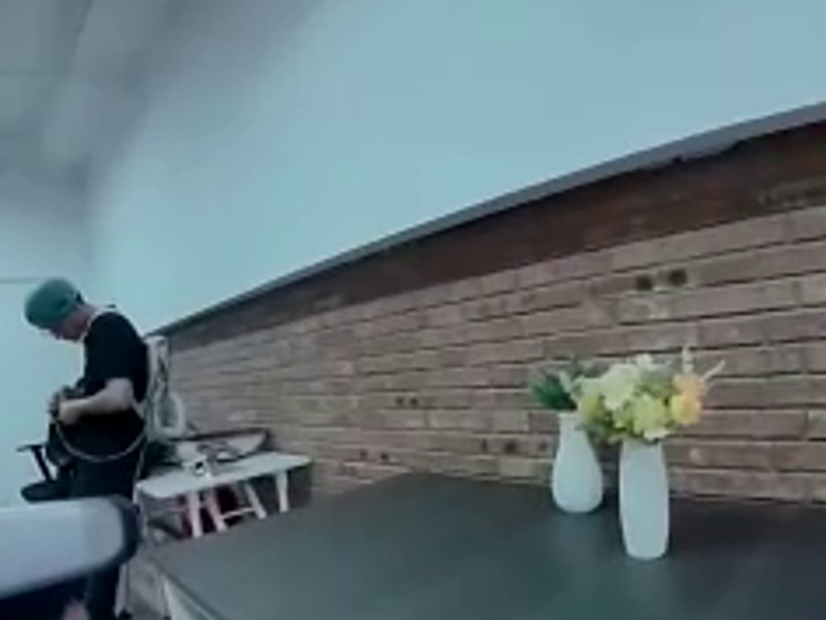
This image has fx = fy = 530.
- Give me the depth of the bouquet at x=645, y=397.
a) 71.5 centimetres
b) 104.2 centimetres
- a)
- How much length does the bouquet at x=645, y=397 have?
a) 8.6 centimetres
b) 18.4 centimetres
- b)
